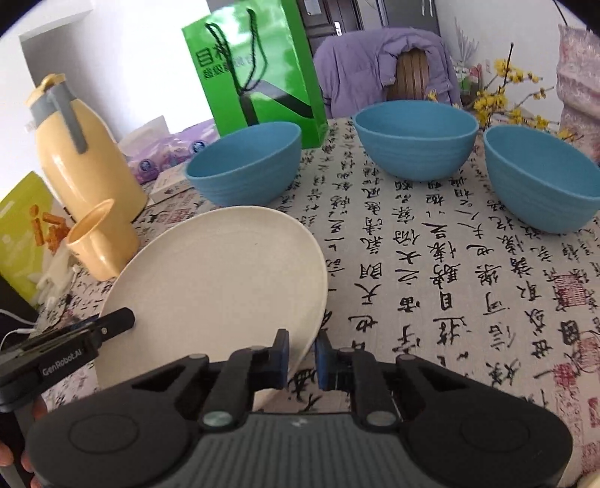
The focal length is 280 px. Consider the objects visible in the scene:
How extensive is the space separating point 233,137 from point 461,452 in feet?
1.330

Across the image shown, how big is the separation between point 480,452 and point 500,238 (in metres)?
0.238

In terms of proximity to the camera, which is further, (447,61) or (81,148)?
(447,61)

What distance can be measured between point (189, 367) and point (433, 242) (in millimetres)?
222

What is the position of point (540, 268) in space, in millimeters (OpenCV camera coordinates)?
(211, -2, 178)

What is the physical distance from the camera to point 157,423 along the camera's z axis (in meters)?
0.049

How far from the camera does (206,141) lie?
47.0 centimetres

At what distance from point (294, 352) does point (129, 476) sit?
11.1 centimetres

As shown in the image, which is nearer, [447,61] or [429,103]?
[429,103]

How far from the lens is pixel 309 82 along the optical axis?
35.7cm

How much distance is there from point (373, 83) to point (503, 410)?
105.1 centimetres

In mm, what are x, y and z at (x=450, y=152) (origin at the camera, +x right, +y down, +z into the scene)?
(147, -116, 227)

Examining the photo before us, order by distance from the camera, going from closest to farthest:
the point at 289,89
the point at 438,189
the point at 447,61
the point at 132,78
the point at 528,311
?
the point at 528,311 → the point at 438,189 → the point at 289,89 → the point at 447,61 → the point at 132,78

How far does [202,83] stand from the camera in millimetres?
359

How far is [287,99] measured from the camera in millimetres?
364

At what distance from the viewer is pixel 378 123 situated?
0.313 metres

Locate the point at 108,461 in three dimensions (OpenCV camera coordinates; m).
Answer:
(-0.037, 0.036, 0.034)

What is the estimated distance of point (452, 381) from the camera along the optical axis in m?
0.068

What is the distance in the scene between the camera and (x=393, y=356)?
6.79 inches

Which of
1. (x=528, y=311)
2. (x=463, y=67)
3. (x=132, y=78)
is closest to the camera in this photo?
(x=528, y=311)

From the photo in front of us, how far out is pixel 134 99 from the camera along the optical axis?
2.258m

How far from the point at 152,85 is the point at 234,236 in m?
3.091

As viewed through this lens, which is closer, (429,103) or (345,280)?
(345,280)
